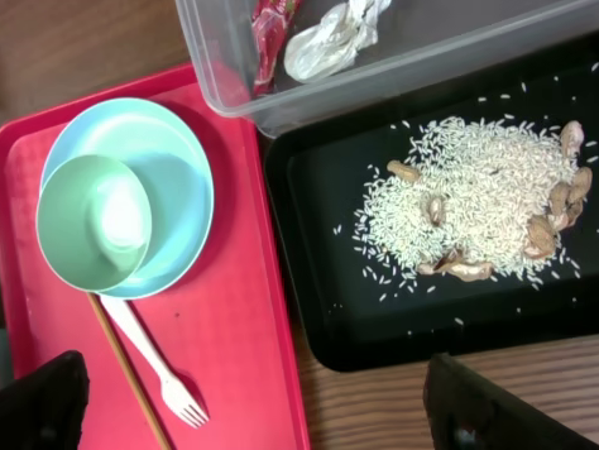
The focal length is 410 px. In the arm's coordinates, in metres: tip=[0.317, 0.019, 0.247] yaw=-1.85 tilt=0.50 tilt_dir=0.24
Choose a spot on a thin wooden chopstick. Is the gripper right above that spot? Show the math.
Thin wooden chopstick: at (134, 382)
Where the gripper would land: (336, 265)
Gap right in the image ≈ -0.191 m
Gap up in the image ≈ -0.119 m
Image right, in the arm's axes = (cos(yaw), sin(yaw)) = (cos(-1.85), sin(-1.85)) = (-0.276, -0.961)
Image up, in the arm's axes = (-sin(yaw), cos(yaw)) = (0.961, -0.276)
Move = gap right × image right + gap up × image up = -0.191 × (-0.276, -0.961) + (-0.119) × (0.961, -0.276) = (-0.062, 0.216) m
New position = tip + move = (0.317, 0.019) + (-0.062, 0.216) = (0.255, 0.235) m
Distance to move = √((-0.062)² + 0.216²) = 0.225 m
Lined up (within 0.02 m)? 0.225 ≥ 0.02, so no
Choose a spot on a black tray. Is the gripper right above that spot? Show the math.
Black tray: at (367, 331)
Where the gripper would land: (336, 265)
Gap right in the image ≈ 0.025 m
Gap up in the image ≈ -0.053 m
Image right, in the arm's axes = (cos(yaw), sin(yaw)) = (cos(-1.85), sin(-1.85)) = (-0.276, -0.961)
Image up, in the arm's axes = (-sin(yaw), cos(yaw)) = (0.961, -0.276)
Move = gap right × image right + gap up × image up = 0.025 × (-0.276, -0.961) + (-0.053) × (0.961, -0.276) = (-0.058, -0.009) m
New position = tip + move = (0.317, 0.019) + (-0.058, -0.009) = (0.259, 0.010) m
Distance to move = √((-0.058)² + (-0.009)²) = 0.059 m
Lined up (within 0.02 m)? 0.059 ≥ 0.02, so no
